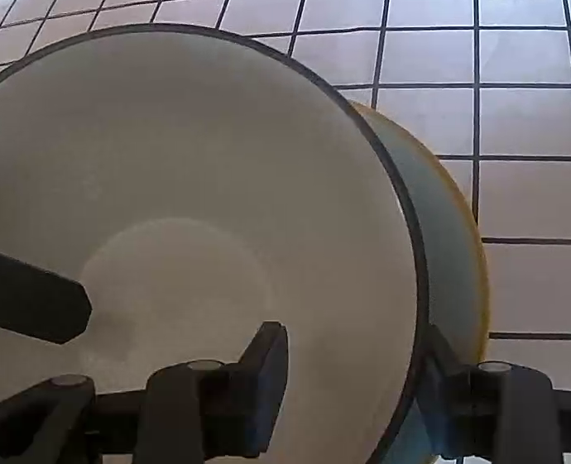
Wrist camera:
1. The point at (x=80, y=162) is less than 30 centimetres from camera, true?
yes
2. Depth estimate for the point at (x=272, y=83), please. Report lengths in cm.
14.6
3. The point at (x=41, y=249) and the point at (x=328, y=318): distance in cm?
8.2
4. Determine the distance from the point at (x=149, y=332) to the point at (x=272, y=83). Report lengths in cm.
7.4
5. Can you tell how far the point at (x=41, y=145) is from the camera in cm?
15.6
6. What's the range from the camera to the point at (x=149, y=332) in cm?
16.5
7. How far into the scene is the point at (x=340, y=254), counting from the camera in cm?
14.4
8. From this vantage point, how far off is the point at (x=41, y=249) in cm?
16.3
